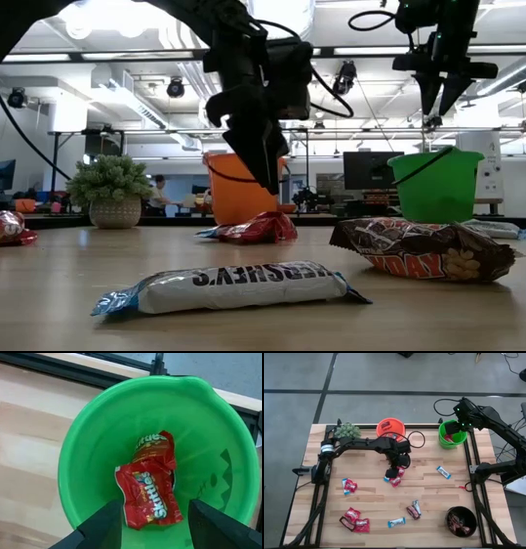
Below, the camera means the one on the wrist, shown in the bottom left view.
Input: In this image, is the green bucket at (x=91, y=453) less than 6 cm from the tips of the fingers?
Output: No.
